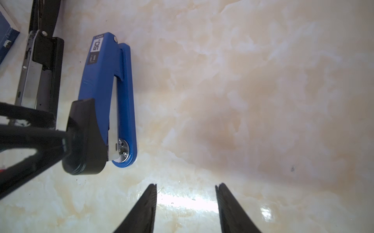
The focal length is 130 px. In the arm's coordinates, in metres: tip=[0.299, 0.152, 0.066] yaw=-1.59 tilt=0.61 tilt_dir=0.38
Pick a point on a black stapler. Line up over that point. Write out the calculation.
Black stapler: pixel (51, 66)
Where the gripper would land: (197, 167)
Error right in the image ≈ -0.226 m
Error up in the image ≈ 0.133 m
Image right, in the arm's axes = (cos(yaw), sin(yaw)) = (cos(-1.59), sin(-1.59)) = (-0.019, -1.000)
Image up, in the arm's axes = (-sin(yaw), cos(yaw)) = (1.000, -0.019)
Move = error right · image right + error up · image up = -0.226 · (-0.019, -1.000) + 0.133 · (1.000, -0.019) = (0.137, 0.223) m
Goal = tip + move = (0.299, 0.152) + (0.137, 0.223) = (0.436, 0.375) m
Distance to move = √(0.137² + 0.223²) = 0.262 m
Lined up already (within 0.02 m)? 0.262 ≥ 0.02, so no
